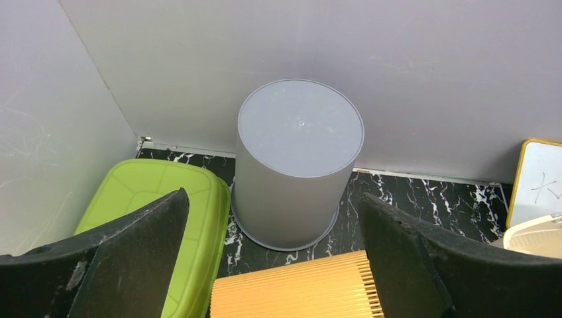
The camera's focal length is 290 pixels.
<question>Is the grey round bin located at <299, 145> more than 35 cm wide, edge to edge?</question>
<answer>no</answer>
